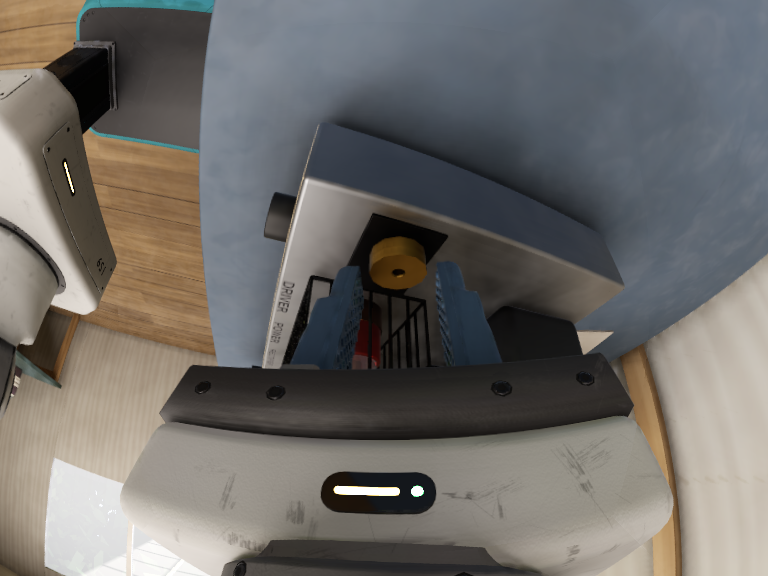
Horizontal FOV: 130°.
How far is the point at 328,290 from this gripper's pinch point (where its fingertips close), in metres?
0.058

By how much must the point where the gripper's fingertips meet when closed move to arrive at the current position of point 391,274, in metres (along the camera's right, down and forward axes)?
(-0.004, -0.004, 0.000)

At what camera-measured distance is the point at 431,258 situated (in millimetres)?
177

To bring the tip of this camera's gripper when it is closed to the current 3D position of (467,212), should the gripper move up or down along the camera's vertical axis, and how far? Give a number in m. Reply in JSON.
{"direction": "up", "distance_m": 0.036}

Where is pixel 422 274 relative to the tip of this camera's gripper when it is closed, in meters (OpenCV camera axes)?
(0.011, -0.004, 0.000)

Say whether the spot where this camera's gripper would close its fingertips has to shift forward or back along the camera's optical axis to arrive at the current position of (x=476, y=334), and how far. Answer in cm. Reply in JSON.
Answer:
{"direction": "back", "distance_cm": 5.9}

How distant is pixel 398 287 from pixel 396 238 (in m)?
0.028

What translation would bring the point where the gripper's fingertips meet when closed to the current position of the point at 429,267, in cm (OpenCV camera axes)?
(1.8, -0.8, 2.3)

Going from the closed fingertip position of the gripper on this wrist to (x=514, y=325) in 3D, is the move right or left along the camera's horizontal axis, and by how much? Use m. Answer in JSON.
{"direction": "right", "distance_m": 0.076}

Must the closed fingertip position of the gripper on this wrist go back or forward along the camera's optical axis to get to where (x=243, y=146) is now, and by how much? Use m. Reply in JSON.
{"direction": "forward", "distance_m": 0.024}

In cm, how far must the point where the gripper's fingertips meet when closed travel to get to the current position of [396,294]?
4.2

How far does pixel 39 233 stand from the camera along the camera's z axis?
0.222 metres

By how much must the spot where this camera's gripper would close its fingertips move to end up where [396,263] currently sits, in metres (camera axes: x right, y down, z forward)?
(-0.001, -0.008, -0.007)

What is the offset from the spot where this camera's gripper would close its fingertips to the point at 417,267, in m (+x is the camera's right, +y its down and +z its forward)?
(0.009, -0.007, -0.004)

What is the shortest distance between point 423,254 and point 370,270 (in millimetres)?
26

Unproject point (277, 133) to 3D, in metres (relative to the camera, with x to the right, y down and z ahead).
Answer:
(-0.064, -0.093, 0.183)

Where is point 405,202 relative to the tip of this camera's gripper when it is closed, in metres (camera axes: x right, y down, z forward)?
(0.003, -0.036, -0.012)

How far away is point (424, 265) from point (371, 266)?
2.5cm

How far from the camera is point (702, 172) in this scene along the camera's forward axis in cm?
18.1

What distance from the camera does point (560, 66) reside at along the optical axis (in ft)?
0.464
